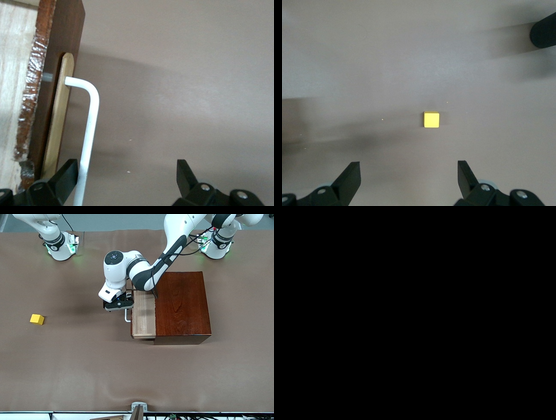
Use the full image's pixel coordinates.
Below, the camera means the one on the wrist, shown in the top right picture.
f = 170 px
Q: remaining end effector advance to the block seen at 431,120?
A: Approx. 16.0 inches.
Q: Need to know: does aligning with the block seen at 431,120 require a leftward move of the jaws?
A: no
